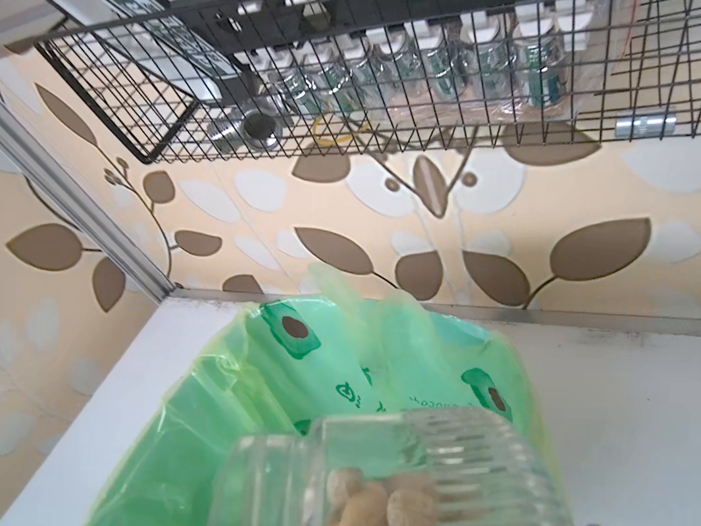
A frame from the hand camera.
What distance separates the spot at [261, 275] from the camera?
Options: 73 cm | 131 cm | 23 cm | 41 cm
73 cm
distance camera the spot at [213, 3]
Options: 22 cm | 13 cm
22 cm
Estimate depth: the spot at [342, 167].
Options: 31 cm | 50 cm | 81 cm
50 cm
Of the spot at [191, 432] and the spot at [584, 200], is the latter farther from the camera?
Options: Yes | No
Yes
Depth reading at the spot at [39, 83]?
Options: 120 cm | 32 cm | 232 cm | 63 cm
63 cm
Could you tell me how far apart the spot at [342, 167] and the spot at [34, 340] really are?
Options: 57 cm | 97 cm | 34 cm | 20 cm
57 cm
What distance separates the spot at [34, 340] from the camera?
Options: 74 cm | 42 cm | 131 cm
74 cm
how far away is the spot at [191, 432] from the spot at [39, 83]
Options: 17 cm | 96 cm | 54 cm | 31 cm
54 cm
